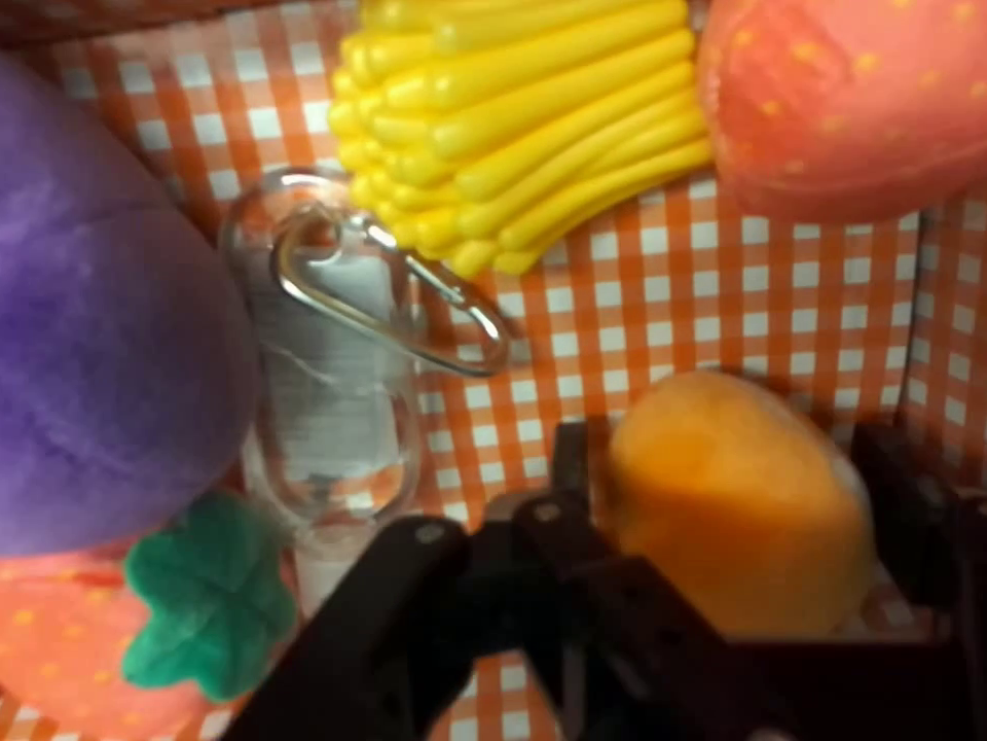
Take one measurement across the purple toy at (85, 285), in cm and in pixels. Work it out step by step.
Real size ≈ 7.7 cm
Edges: (85, 106), (85, 548)
Size in the image = 548 - 106 = 442 px
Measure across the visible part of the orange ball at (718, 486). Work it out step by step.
Real size ≈ 5.7 cm
Edges: (627, 411), (861, 604)
Size in the image = √((861 - 627)² + (604 - 411)²) = 303 px
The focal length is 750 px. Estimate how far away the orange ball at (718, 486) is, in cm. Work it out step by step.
Depth = focal length · real size / size in the image = 750 · 5.7 / 303 = 14.1 cm
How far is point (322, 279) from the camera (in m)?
0.152
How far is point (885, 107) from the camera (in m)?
0.109
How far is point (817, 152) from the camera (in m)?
0.114
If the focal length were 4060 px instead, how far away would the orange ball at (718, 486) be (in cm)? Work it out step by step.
Depth = focal length · real size / size in the image = 4060 · 5.7 / 303 = 76.4 cm
